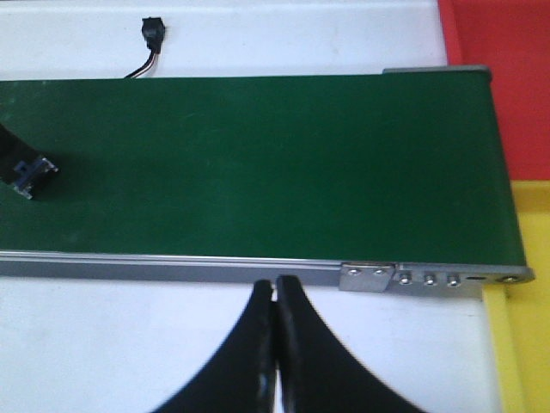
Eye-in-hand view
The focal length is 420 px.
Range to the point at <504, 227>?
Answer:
I'd say 10.3 in.
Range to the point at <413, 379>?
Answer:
I'd say 11.6 in.
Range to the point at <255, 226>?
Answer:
I'd say 11.0 in.
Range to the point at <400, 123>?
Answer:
I'd say 11.8 in.
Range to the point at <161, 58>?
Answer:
I'd say 17.4 in.
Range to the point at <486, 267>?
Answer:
I'd say 10.0 in.
